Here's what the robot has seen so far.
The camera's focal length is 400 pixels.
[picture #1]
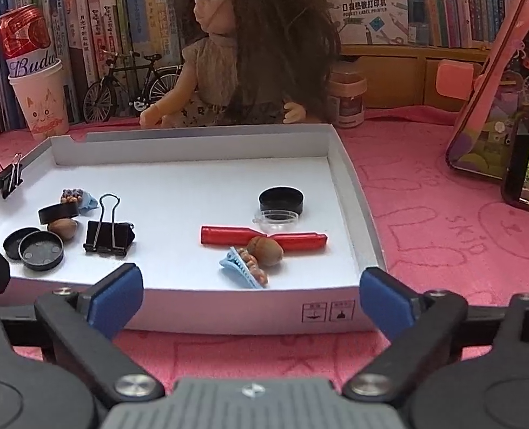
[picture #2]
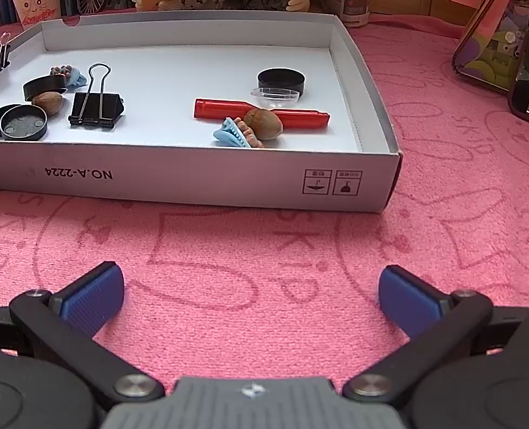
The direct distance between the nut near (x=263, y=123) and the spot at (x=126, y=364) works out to 18.3 centimeters.
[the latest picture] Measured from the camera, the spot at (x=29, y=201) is 18.9 centimeters away.
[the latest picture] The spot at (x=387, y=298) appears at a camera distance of 13.8 centimeters.
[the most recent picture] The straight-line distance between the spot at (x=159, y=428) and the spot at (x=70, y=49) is 40.3 centimeters.
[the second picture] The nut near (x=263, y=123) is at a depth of 22.8 centimeters.
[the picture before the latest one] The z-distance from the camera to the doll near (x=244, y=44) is 38.2 centimeters.
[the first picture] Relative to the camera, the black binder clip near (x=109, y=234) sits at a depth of 26.9 centimeters.
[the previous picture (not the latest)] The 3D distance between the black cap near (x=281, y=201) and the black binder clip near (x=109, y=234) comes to 13.0 centimeters.
